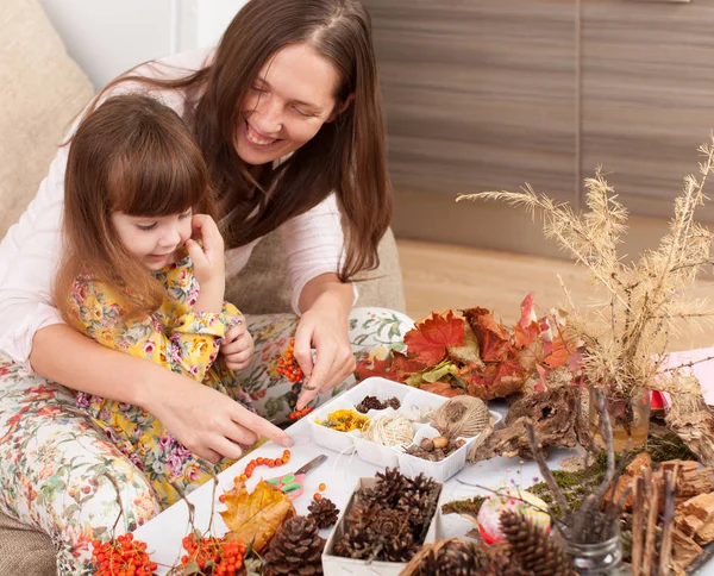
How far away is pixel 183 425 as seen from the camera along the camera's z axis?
4.57 feet

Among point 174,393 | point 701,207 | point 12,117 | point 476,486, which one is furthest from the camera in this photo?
point 701,207

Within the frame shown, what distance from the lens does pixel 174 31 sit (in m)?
2.28

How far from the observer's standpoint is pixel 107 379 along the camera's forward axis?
145cm

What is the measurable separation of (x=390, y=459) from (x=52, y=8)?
1.61m

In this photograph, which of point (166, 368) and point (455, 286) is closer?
point (166, 368)

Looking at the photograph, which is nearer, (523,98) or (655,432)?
(655,432)

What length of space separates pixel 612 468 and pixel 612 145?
2.36 m

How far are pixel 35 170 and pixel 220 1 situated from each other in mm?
577

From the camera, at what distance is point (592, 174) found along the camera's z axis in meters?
3.23

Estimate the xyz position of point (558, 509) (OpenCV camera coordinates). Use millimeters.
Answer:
(227, 250, 1153)

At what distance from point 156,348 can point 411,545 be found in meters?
0.63

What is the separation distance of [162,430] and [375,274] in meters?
0.87

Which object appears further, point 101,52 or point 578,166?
point 578,166

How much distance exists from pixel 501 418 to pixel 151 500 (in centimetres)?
47

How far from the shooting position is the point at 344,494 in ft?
4.04

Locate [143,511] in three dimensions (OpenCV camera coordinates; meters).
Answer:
(-0.27, 0.29, 1.31)

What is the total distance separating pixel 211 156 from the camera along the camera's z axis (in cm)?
169

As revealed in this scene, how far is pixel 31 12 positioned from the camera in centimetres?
226

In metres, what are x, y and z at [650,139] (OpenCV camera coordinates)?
(0.90, -0.45, 3.13)

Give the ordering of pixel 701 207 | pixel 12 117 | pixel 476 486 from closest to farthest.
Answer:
1. pixel 476 486
2. pixel 12 117
3. pixel 701 207

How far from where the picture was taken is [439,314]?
1.52 metres

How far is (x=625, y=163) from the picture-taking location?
3.18 m
